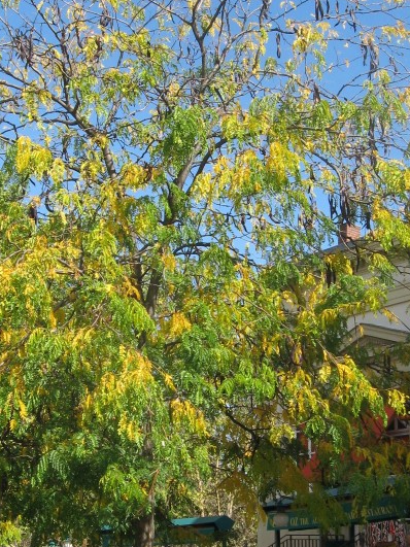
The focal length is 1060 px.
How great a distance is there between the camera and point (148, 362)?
29.8ft

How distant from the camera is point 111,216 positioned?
399 inches

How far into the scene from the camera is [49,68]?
452 inches

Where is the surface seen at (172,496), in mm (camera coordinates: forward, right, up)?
(12084, -370, -2526)

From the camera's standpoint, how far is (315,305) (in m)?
11.0

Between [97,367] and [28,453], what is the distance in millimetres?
1733

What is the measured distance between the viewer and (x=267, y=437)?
11032mm

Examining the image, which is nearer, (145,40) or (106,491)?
(106,491)

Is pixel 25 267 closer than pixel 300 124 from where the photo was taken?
Yes

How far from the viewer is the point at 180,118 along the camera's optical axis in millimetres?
9978

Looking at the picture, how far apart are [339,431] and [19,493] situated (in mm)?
3286

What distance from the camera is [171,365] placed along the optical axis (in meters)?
10.2

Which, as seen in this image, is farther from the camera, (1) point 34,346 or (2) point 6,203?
(2) point 6,203

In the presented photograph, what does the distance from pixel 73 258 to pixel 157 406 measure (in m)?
1.79

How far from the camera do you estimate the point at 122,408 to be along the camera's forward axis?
869 cm

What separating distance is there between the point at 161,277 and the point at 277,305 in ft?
4.15

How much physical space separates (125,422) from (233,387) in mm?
1384

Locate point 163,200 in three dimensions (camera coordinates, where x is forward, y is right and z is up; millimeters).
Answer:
(10343, -410, 719)

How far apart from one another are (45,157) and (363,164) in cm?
333

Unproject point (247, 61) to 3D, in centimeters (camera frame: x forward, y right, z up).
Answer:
(1167, 47, 236)

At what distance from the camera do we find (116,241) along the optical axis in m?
9.99
